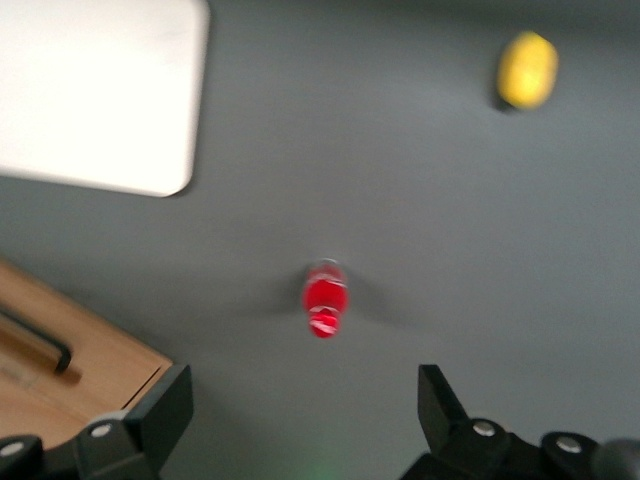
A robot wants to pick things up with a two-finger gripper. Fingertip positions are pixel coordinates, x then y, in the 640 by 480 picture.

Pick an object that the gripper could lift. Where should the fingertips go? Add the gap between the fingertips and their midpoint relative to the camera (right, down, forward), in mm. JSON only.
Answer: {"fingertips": [[495, 73], [552, 70]], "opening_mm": 75, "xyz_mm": [263, -223, 504]}

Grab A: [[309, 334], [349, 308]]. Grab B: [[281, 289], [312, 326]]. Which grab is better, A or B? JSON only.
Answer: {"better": "A", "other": "finger_hits_object"}

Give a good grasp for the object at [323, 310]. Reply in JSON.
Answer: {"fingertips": [[288, 309], [359, 321]]}

